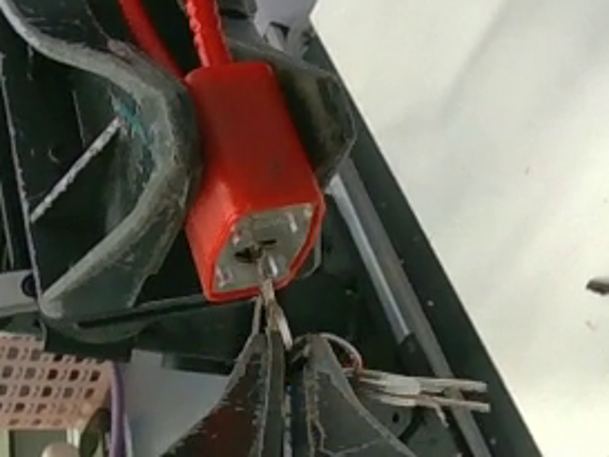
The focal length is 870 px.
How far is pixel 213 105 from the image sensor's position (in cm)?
14.5

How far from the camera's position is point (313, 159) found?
149 millimetres

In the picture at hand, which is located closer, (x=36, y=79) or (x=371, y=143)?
(x=36, y=79)

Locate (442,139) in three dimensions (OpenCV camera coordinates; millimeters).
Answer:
(82, -53, 520)

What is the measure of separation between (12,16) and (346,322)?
0.362m

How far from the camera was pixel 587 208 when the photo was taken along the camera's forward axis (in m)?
0.410

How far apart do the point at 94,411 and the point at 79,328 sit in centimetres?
76.1

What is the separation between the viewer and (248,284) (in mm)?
157

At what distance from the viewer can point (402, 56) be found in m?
0.576

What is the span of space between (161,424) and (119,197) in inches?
26.06

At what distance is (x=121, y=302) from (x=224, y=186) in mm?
67

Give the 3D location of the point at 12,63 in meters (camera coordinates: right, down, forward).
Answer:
(-0.072, -0.040, 0.214)

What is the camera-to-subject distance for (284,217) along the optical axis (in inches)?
5.62

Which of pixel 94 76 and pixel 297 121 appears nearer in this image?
pixel 297 121

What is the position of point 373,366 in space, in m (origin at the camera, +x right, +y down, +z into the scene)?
(0.041, 0.083, 0.521)

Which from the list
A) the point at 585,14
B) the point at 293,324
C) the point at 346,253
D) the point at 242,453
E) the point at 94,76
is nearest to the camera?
the point at 242,453

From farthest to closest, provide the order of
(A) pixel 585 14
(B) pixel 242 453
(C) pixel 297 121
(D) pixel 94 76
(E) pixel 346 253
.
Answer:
1. (E) pixel 346 253
2. (A) pixel 585 14
3. (D) pixel 94 76
4. (C) pixel 297 121
5. (B) pixel 242 453

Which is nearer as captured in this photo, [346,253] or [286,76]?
[286,76]

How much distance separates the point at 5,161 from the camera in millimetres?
221

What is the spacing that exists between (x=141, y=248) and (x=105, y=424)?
0.792 metres

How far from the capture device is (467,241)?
48.4 centimetres

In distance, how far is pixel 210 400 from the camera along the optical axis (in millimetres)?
718
